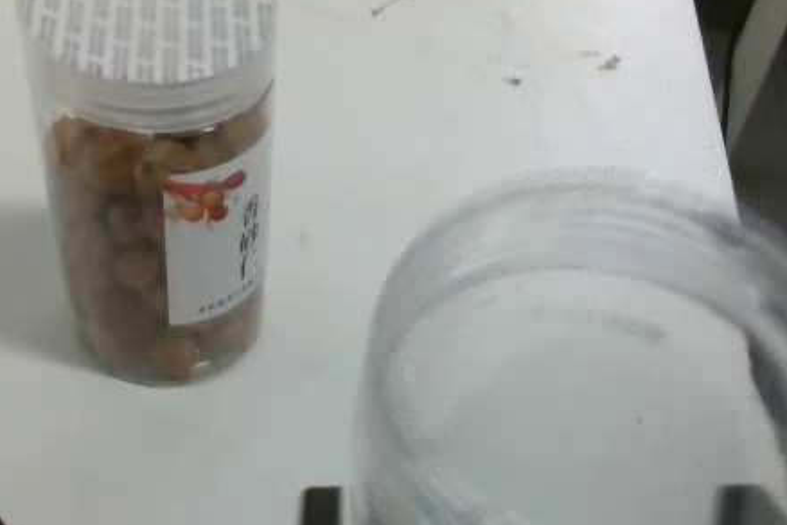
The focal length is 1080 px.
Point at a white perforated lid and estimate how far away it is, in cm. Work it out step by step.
Pixel: (144, 54)
Endpoints: (29, 54), (272, 54)
Apparent span = 272 − 29 = 243 px
Physical span ≈ 5.8 cm
Depth = focal length × physical span ÷ apparent span = 1080 × 5.8 ÷ 243 = 25.8 cm
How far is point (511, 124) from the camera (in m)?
0.44
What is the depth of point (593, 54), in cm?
47.4
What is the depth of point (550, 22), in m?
0.48
